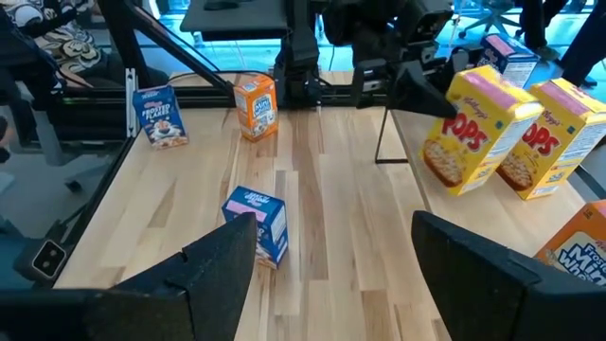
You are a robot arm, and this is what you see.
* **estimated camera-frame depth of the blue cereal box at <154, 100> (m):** 0.583
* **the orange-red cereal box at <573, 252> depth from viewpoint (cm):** 24.0
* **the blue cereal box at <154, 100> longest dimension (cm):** 12.7
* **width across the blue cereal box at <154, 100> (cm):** 7.6
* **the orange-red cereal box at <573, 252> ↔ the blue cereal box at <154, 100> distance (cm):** 64.1
